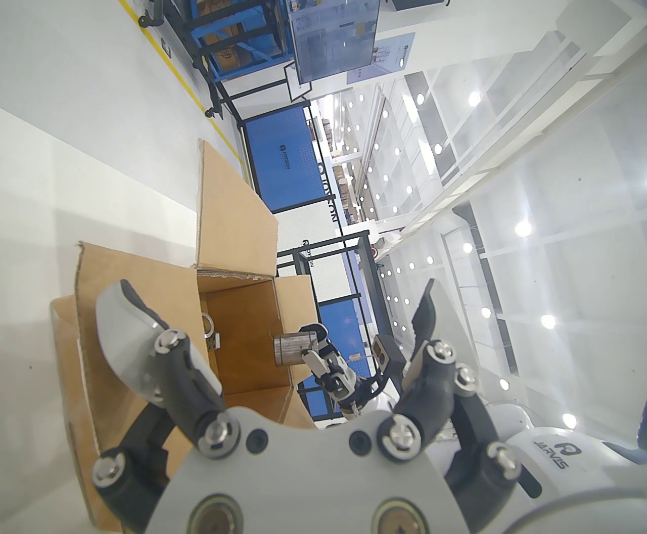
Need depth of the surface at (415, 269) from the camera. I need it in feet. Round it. 19ft
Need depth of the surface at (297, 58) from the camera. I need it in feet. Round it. 7ft
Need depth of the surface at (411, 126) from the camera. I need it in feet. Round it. 15ft
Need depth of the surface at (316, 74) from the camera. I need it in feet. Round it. 8ft
